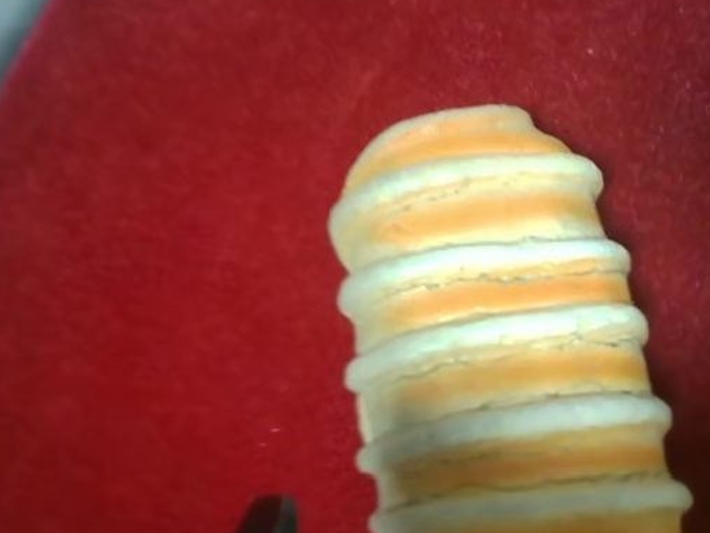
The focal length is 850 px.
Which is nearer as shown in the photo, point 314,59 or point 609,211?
point 609,211

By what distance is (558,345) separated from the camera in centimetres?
15.7

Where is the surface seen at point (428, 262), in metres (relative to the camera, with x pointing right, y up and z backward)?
(0.014, 0.001, -0.163)

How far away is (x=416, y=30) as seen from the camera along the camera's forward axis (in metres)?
0.227

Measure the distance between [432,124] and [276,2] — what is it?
3.12 inches

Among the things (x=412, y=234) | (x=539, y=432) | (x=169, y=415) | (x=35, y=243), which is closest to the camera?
(x=539, y=432)

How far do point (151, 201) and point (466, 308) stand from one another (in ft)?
0.320

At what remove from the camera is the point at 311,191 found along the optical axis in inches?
8.44

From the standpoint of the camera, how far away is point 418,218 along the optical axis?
17.1cm

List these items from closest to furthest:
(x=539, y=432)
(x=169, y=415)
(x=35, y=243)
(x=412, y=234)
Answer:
(x=539, y=432) → (x=412, y=234) → (x=169, y=415) → (x=35, y=243)

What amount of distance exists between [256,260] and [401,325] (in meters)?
0.058

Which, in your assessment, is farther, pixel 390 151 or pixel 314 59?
pixel 314 59

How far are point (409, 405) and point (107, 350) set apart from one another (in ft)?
0.278

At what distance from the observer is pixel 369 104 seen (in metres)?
0.221

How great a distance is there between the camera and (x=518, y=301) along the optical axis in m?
0.160

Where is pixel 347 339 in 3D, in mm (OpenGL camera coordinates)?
(-2, -17, -199)

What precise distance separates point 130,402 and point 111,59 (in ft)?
0.319

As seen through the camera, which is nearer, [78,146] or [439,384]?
[439,384]

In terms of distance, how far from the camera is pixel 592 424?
151 mm

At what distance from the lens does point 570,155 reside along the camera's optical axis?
18.0 centimetres

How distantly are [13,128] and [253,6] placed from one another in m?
0.074

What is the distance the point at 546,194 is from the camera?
17.3 cm

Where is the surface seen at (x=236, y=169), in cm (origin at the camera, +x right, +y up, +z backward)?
(-3.0, 2.5, -21.9)
